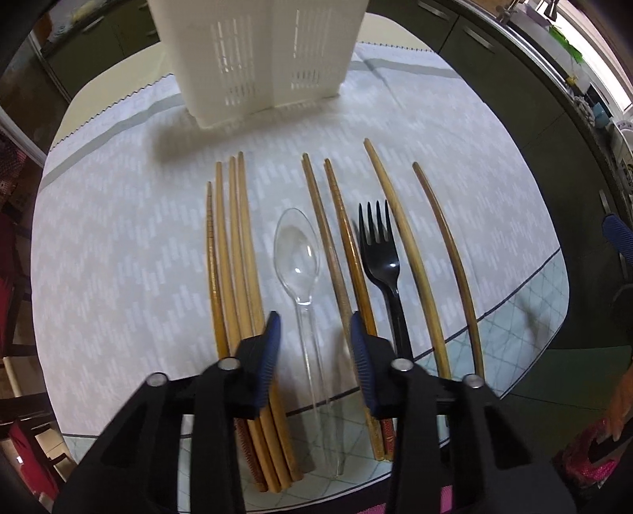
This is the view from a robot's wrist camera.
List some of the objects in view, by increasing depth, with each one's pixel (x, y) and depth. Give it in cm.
wooden chopstick: [381, 434], 13.0 cm
wooden chopstick: [222, 305], 14.2 cm
wooden chopstick: [256, 307], 14.3 cm
clear plastic spoon: [296, 257], 15.4 cm
wooden chopstick: [429, 307], 15.6 cm
black plastic fork: [380, 259], 15.7 cm

